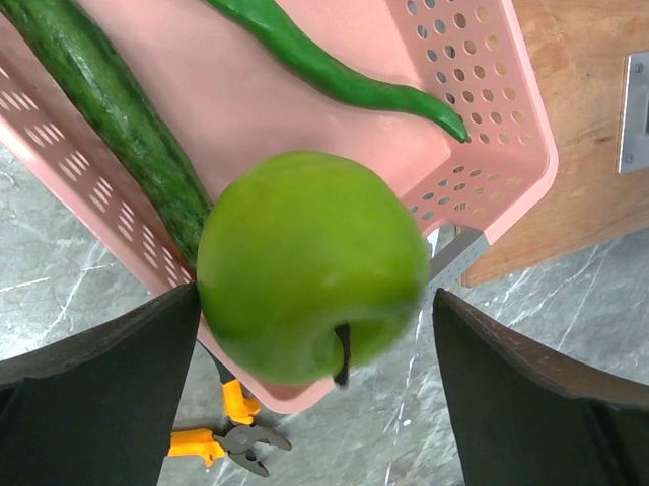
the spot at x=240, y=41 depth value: 9.3 in
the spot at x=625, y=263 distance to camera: 17.5 in
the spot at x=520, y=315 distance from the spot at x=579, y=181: 5.0 in
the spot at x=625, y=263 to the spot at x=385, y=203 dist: 16.9 in
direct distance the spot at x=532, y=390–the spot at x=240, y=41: 8.9 in
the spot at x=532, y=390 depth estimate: 2.9 in
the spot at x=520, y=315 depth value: 15.5 in
